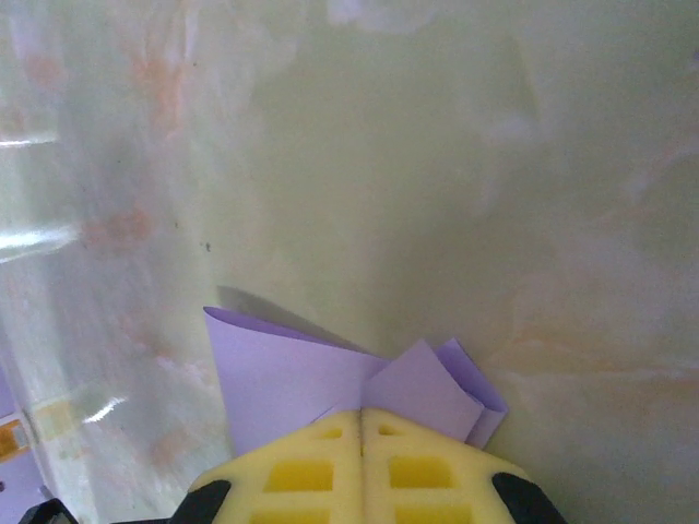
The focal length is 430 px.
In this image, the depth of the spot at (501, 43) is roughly 5.6 cm.
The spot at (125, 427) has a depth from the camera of 22.7 cm.
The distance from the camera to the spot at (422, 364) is 7.8 cm.
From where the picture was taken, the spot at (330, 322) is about 9.4 cm away.
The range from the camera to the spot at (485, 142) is 6.1 cm.
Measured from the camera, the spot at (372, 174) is 7.6 cm away.
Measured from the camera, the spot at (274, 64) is 8.4 cm away.
